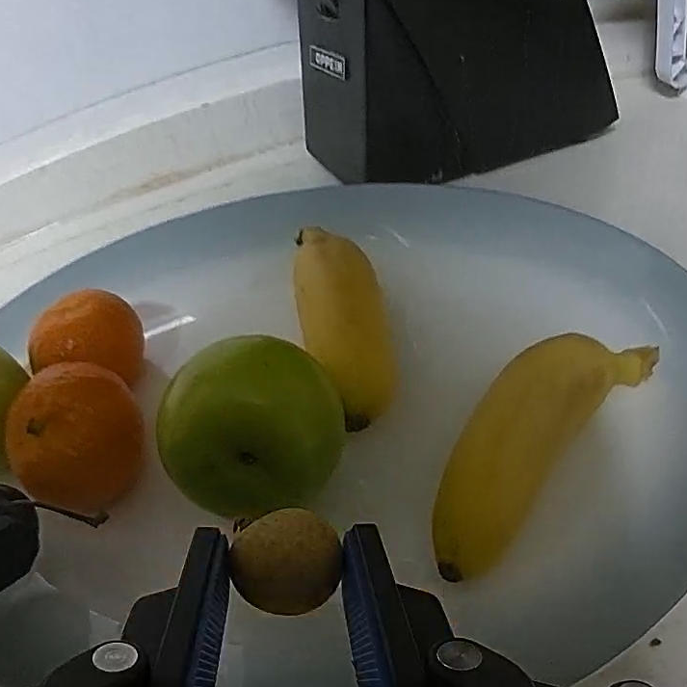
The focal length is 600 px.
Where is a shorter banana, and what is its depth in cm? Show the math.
Location: (345, 328)
Edges: (300, 336), (389, 316)
Size in the image = sqrt((389 - 300)^2 + (336 - 316)^2) = 91 px
Physical size: about 3.0 cm
Depth = focal length * physical size / size in the image = 600 * 3.0 / 91 = 19.8 cm
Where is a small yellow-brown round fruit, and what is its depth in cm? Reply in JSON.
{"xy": [285, 559], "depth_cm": 11.0}
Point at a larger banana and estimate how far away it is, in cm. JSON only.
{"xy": [526, 448], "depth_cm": 14.6}
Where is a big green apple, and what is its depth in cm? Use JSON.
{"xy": [251, 438], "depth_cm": 14.9}
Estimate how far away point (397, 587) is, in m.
0.094
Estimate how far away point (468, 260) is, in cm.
22.7
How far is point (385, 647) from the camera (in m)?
0.080
